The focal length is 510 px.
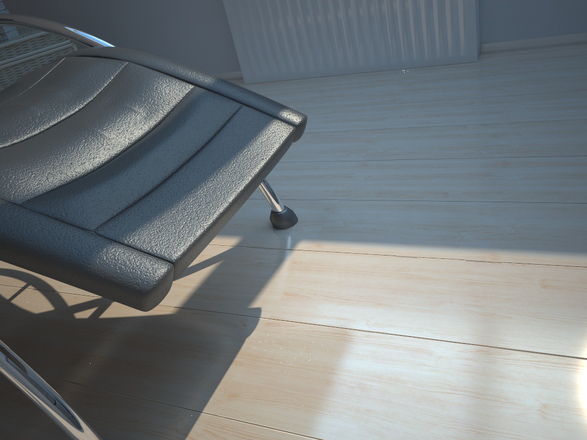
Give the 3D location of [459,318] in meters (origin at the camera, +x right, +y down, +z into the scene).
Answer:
(0.32, 0.19, 0.99)

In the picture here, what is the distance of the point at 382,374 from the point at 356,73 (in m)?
1.88

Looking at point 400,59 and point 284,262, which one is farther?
point 400,59

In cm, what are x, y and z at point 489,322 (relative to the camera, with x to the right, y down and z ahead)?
(37, 19, 96)

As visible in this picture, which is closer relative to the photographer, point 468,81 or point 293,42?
point 468,81

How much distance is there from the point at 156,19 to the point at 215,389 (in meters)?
2.51

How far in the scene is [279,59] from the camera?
8.57 feet

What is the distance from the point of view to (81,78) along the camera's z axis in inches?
44.5

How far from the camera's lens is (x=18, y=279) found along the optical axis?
4.87 ft

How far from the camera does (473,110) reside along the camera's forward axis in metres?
1.82

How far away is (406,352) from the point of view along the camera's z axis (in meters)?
0.94

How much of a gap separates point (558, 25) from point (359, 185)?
1.36 meters

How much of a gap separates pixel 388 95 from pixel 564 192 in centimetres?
102

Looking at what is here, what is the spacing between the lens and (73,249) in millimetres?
704

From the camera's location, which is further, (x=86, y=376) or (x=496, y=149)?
(x=496, y=149)

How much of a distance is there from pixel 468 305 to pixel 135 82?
0.85 metres

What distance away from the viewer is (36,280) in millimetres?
1458

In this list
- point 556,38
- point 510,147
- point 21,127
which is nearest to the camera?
point 21,127

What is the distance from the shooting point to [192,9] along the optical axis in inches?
109

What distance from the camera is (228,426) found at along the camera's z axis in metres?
0.89

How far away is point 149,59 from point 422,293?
32.4 inches

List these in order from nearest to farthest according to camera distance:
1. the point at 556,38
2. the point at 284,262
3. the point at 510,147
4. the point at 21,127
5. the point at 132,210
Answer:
the point at 132,210 → the point at 21,127 → the point at 284,262 → the point at 510,147 → the point at 556,38

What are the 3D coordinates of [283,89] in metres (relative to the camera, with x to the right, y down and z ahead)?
(-0.05, -0.65, 2.54)
